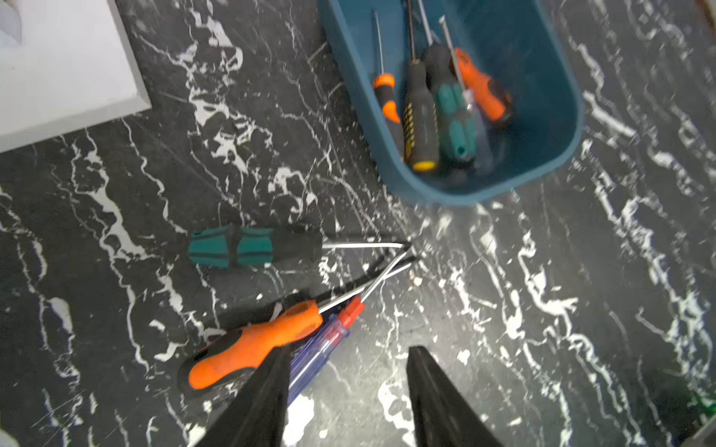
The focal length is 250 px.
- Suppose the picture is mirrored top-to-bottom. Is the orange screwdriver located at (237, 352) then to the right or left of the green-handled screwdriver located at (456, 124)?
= left
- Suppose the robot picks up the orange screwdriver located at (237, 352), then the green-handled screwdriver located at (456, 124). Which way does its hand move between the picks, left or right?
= right
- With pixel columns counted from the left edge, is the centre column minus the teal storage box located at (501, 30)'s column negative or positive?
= negative
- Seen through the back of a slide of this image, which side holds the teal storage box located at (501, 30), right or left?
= left
